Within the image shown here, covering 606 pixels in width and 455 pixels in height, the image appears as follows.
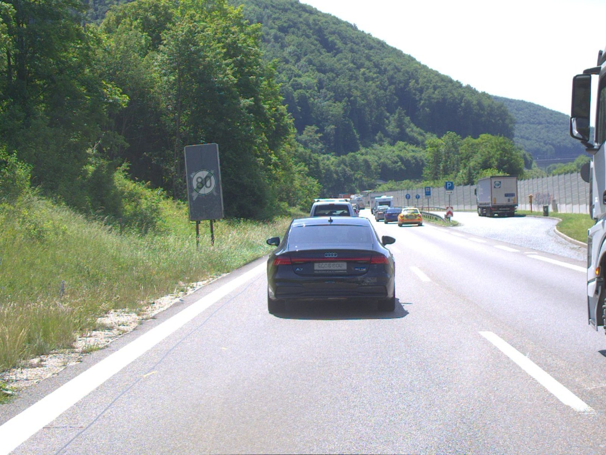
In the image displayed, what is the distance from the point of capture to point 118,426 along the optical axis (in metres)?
9.25

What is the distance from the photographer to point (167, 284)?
27.4m

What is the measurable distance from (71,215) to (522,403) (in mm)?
26256

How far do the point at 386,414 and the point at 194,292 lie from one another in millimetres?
15378

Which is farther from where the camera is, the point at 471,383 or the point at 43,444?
the point at 471,383

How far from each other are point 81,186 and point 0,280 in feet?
65.1

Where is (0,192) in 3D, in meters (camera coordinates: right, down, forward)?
(-7.76, -0.88, 33.29)

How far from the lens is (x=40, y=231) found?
30552mm

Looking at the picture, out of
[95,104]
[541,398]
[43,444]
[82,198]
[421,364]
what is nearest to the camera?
[43,444]

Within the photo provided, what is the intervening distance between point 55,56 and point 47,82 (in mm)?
2850

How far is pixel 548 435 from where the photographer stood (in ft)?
29.1

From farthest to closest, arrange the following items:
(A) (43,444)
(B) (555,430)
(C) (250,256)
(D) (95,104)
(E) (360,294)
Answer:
(D) (95,104), (C) (250,256), (E) (360,294), (B) (555,430), (A) (43,444)

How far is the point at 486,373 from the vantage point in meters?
12.2

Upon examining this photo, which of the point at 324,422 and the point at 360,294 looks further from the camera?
the point at 360,294

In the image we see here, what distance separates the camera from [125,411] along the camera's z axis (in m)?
10.0

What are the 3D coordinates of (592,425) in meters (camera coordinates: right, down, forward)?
(2.07, 1.41, 9.28)

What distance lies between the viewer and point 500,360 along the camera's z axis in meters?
13.2

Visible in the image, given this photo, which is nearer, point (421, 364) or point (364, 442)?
point (364, 442)

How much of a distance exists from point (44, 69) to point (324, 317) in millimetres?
28294

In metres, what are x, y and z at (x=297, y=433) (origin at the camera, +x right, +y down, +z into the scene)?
(-0.04, 1.40, 8.87)

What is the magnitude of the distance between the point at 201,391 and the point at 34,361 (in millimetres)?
3651

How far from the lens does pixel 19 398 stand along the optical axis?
10.6 meters

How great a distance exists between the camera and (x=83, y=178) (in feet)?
139
